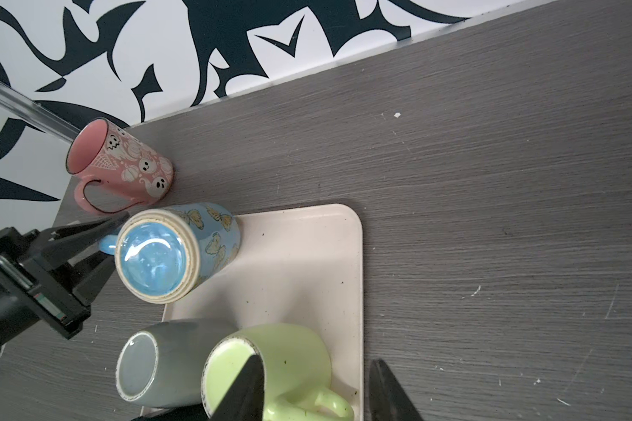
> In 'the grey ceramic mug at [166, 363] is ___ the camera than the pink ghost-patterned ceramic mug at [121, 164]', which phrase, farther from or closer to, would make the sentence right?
Closer to
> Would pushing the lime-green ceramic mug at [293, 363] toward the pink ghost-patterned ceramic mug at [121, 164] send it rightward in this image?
No
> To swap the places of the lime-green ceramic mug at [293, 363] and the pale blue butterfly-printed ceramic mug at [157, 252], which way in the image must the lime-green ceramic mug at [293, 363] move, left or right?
Left
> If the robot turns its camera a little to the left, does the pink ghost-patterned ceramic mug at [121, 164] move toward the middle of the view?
Yes
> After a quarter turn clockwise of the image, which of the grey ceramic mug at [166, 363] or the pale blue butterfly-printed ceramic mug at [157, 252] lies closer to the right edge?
The pale blue butterfly-printed ceramic mug
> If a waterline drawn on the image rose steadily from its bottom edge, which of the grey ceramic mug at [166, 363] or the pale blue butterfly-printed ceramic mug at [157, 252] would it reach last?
The pale blue butterfly-printed ceramic mug
